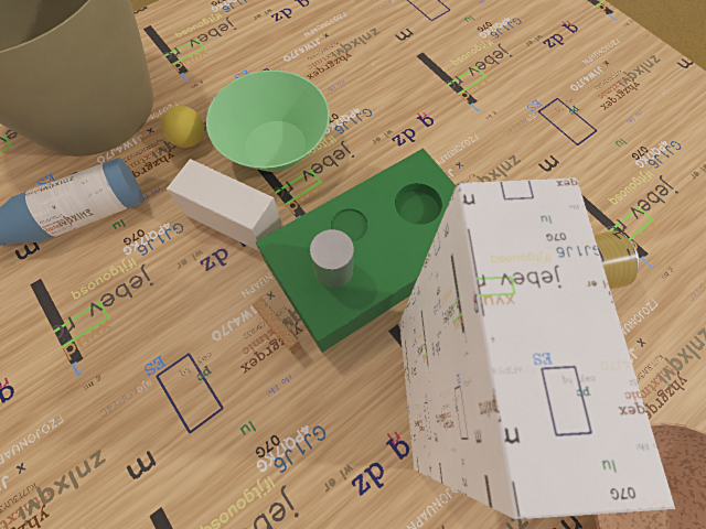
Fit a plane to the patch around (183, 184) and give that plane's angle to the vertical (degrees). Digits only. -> 90
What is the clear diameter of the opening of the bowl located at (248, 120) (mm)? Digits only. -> 120
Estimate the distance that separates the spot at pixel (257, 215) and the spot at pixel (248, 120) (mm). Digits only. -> 149
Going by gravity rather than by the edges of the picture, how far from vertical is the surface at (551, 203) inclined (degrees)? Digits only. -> 90
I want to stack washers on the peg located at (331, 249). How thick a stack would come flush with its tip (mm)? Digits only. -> 44
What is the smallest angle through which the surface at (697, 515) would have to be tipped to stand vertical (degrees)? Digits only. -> 44
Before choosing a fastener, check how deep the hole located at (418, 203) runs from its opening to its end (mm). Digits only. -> 14
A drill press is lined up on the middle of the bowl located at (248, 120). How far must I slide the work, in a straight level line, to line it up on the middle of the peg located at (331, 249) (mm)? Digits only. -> 180
